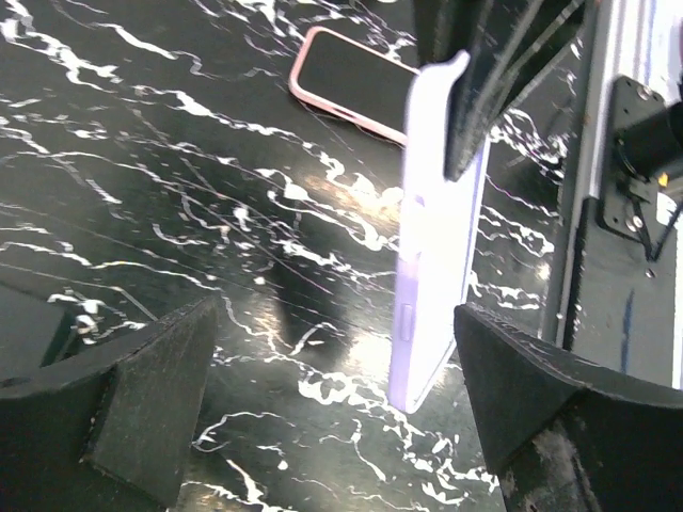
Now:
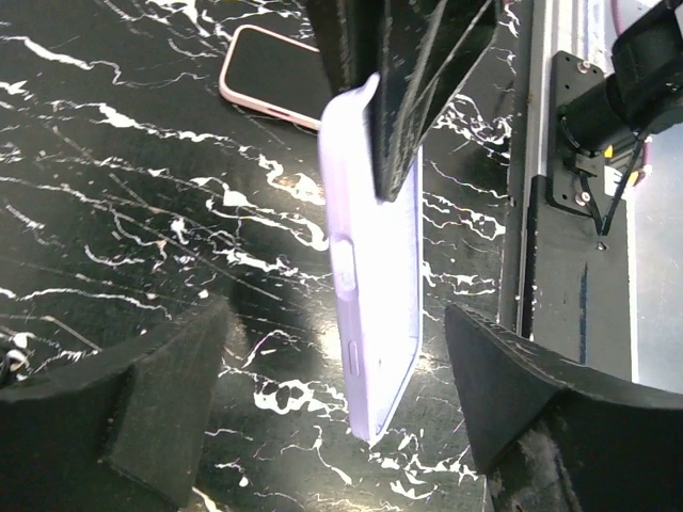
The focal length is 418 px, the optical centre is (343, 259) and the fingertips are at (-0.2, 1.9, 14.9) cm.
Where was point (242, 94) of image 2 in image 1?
[311, 93]
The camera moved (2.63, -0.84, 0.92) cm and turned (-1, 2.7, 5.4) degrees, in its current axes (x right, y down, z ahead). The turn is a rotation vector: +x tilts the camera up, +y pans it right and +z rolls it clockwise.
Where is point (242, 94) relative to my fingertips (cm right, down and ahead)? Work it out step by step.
Same point in image 1: (311, 93)
Lens distortion: small
With the camera's turn undone = (311, 93) rotated by (1, -2.7, -5.4) degrees = (275, 88)
Parallax in x = 275 - 242 = 33 px
Pixels from centre = 275 - 343 = -68 px
Depth = (focal length * move right - pixels from centre * move ahead) / parallax = (418 * 2.63 - (-68) * 0.92) / 33 = (1099.34 - (-62.56)) / 33 = 1161.9 / 33 = 35.2 cm
Right of the camera ~ -8.5 cm
Down from the camera ~ -14.1 cm
From the fingertips = (right, down, depth) - fingertips = (-8.5, -14.1, 35.2) - (-0.2, 1.9, 14.9) = (-8.3, -16.0, 20.3) cm
Would the fingertips close on that exact spot? no
